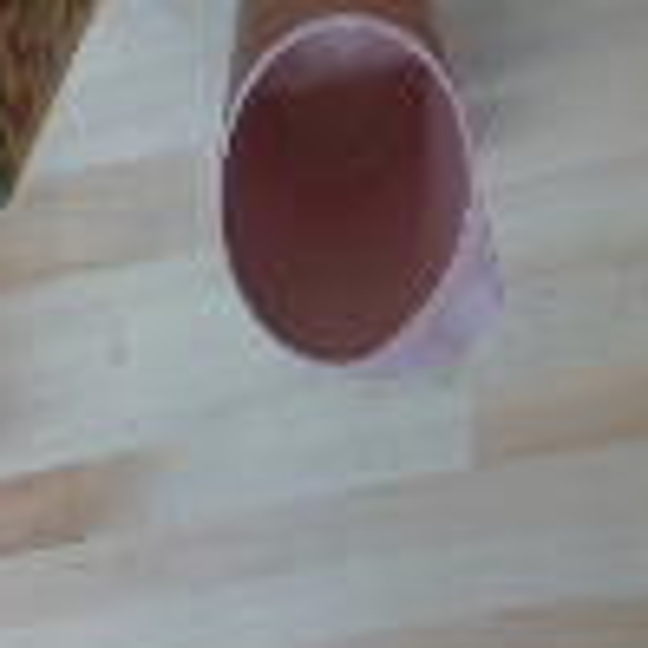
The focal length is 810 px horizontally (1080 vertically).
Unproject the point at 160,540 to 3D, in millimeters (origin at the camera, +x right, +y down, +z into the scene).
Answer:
(-84, 83, 416)

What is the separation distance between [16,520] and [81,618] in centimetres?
5.7

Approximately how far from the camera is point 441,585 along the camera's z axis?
434mm

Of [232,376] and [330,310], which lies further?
[232,376]

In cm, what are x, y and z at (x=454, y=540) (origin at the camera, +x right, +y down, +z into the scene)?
(6.8, 8.4, 42.3)

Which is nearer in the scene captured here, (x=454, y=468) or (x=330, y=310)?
(x=330, y=310)

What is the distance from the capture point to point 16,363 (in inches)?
14.72

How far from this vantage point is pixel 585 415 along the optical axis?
1.300ft

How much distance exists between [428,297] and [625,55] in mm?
136

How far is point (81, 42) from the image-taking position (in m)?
0.320

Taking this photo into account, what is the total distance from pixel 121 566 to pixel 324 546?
106 millimetres

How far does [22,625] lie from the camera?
0.434 metres

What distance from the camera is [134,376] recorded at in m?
0.379

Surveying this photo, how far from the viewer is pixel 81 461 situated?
0.396 m

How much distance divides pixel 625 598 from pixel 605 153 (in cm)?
19.4

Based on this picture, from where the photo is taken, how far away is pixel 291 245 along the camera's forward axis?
29.2 centimetres

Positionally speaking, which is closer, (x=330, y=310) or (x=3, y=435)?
(x=330, y=310)

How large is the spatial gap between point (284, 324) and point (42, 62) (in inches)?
4.03

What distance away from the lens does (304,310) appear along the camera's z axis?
268 millimetres

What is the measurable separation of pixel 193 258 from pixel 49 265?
64mm

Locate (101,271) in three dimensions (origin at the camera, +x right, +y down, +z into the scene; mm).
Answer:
(-99, -18, 358)
